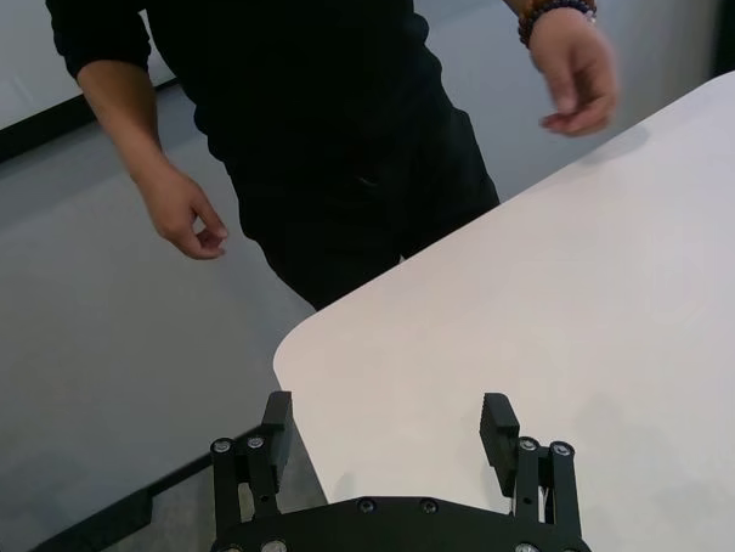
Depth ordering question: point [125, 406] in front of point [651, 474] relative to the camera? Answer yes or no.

No.

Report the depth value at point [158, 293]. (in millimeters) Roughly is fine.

About 1228 millimeters.

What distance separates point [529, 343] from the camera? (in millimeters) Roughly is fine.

About 309 millimeters.

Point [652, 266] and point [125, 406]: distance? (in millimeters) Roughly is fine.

About 1384 millimeters.

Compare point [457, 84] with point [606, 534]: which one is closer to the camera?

Point [606, 534].

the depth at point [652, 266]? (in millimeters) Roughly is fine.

About 325 millimeters.

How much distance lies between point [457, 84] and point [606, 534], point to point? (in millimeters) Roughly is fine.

About 1260 millimeters.

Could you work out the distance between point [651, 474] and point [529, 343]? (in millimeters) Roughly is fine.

About 107 millimeters.

